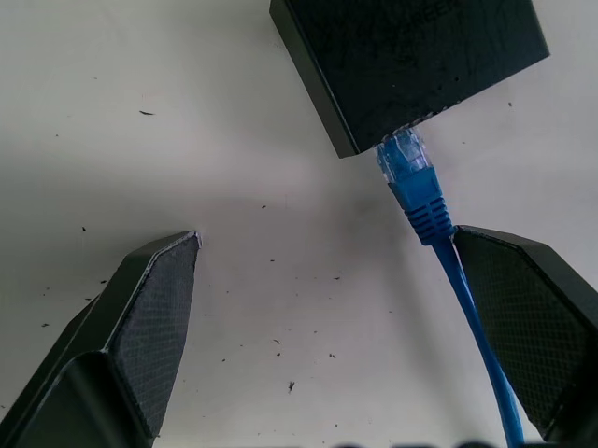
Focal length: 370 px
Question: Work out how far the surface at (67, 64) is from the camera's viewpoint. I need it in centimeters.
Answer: 9.0

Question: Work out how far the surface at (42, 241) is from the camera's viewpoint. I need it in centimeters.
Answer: 9.4

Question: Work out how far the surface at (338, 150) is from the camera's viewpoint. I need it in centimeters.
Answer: 9.9

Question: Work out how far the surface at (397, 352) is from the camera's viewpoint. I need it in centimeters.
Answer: 11.6

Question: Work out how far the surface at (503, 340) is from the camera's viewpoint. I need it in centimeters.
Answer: 8.1

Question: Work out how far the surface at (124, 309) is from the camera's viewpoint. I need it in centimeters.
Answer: 6.2

